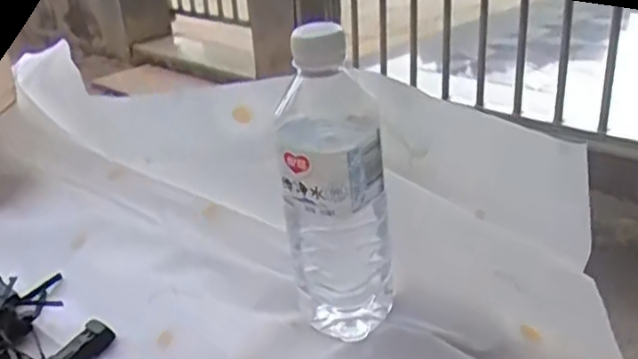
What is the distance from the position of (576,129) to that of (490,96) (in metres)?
0.390

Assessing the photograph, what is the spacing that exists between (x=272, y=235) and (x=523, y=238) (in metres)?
0.240

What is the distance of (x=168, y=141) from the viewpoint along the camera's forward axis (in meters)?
0.528

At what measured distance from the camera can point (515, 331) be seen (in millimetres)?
422

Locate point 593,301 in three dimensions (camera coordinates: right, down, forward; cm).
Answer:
(13.9, 6.2, 34.2)

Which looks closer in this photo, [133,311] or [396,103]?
[396,103]

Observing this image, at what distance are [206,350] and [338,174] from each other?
15.1 cm

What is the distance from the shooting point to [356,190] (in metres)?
0.413

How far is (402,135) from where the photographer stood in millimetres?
416

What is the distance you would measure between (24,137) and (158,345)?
1.561 feet

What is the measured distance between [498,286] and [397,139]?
0.358 ft

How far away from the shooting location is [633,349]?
1271 millimetres

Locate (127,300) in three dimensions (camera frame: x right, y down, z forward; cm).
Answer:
(-14.7, 9.3, 51.9)

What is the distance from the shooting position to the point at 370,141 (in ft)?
1.347

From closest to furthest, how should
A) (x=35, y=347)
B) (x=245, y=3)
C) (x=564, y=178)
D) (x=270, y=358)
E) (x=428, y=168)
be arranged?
(x=564, y=178) < (x=428, y=168) < (x=270, y=358) < (x=35, y=347) < (x=245, y=3)

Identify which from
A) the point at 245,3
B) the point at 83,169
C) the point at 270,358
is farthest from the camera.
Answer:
the point at 245,3

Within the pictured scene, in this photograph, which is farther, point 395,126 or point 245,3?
point 245,3

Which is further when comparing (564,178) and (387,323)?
(387,323)

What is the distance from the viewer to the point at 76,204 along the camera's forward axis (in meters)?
0.632

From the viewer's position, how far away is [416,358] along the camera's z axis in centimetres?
43.3

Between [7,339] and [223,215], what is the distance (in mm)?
192

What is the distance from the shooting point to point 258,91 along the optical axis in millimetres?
457

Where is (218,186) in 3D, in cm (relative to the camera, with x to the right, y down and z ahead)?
(-8.0, 0.5, 53.7)
